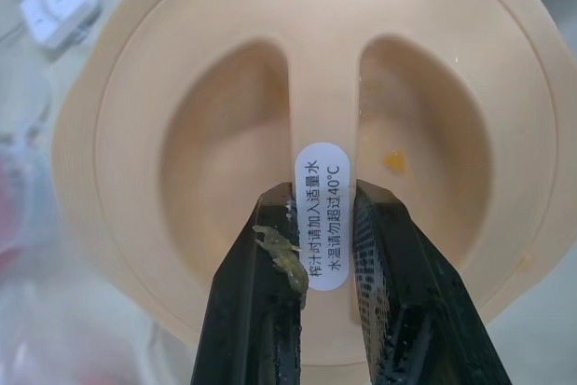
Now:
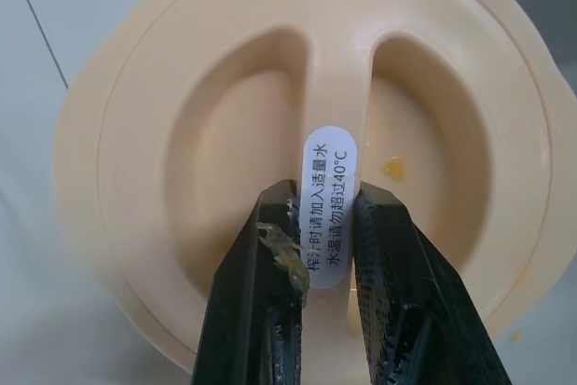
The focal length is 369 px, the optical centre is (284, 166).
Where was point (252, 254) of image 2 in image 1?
on the gripper
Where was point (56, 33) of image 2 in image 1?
hidden
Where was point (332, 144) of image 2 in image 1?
moved
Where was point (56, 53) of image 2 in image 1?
hidden
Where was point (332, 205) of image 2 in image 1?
moved
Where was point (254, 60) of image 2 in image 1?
moved
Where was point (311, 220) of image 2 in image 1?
moved
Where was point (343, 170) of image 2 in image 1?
moved
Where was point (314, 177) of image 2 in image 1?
moved
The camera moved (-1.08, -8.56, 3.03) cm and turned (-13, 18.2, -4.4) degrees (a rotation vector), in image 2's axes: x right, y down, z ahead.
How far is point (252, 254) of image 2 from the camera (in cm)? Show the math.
In image 1: it moves with the camera, so can't triangulate
Estimated depth ≈ 6.7 cm
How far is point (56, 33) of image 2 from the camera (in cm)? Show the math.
In image 1: hidden, so can't triangulate
Estimated depth ≈ 25.3 cm
